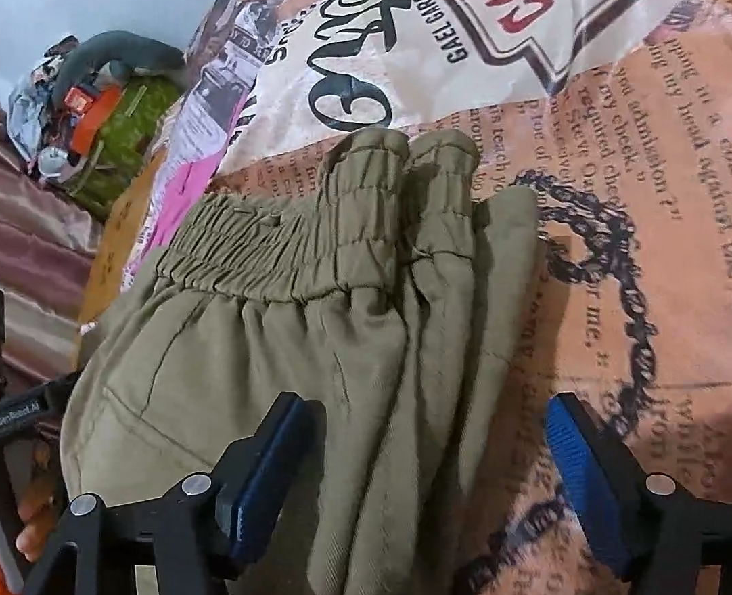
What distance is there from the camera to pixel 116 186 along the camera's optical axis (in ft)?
4.95

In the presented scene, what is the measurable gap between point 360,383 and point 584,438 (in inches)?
2.52

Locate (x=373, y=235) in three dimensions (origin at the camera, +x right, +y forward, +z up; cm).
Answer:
(0.2, 14.2, 2.1)

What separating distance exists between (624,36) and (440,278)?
154 millimetres

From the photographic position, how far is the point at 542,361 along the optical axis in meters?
0.12

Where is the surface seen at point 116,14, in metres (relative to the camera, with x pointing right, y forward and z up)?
(-1.066, 1.178, 1.123)

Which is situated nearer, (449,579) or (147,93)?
(449,579)

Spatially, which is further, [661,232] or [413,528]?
[661,232]

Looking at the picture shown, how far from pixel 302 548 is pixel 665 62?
23.0cm

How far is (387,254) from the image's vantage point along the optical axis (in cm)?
14.0

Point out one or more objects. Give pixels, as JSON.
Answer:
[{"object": "khaki pants", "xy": [313, 351]}]

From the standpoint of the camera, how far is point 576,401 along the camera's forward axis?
3.61 inches

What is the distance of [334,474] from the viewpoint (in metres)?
0.11

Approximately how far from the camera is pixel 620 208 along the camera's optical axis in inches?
5.63

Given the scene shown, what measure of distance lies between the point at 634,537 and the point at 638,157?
0.489 ft

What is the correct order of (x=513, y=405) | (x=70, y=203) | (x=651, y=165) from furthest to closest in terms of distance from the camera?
(x=70, y=203)
(x=651, y=165)
(x=513, y=405)

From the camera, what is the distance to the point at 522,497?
96mm

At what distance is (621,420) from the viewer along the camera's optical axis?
0.10 meters
